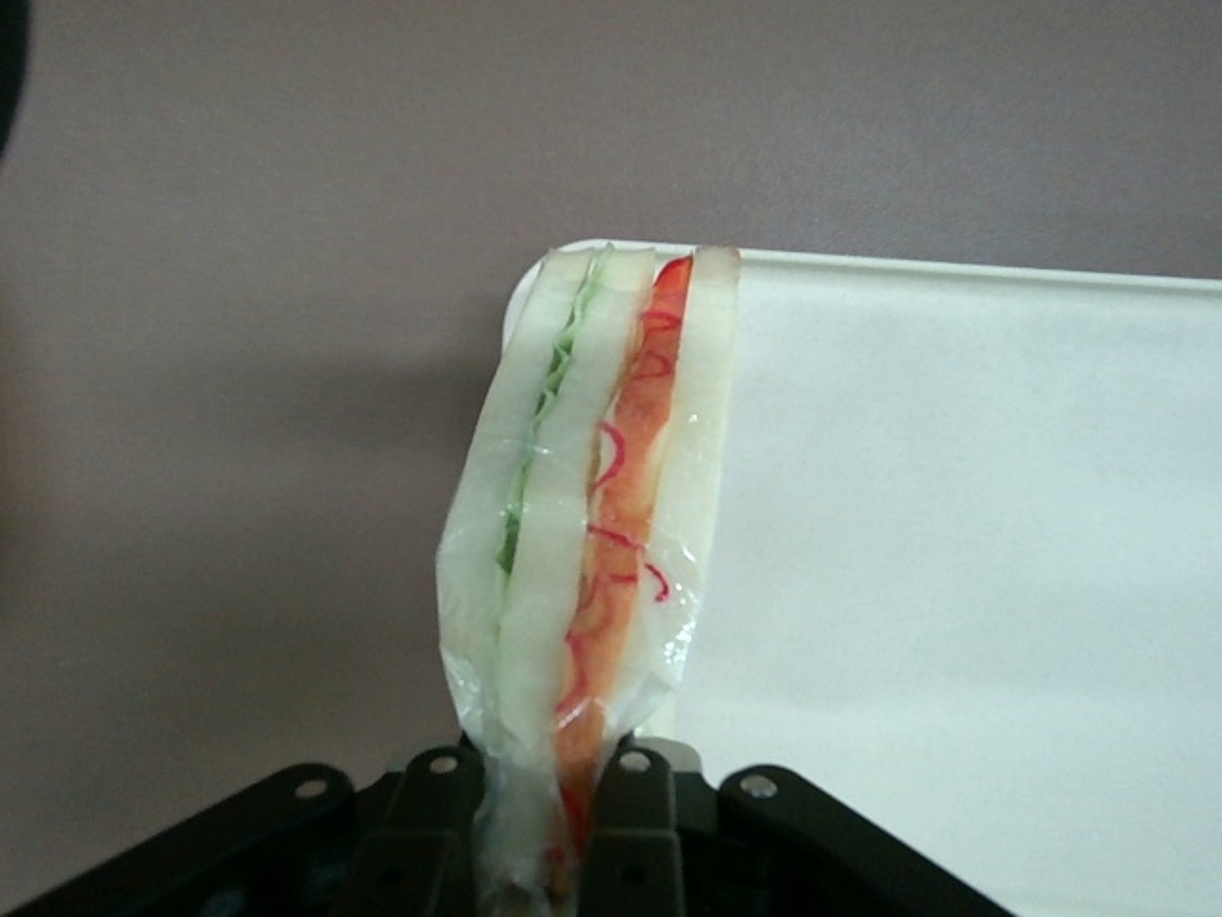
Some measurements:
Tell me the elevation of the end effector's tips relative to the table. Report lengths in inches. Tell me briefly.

The tips are 5.2 inches up.

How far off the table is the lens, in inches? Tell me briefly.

It's 11.0 inches up.

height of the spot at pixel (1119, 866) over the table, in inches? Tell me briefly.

It's 0.0 inches up.

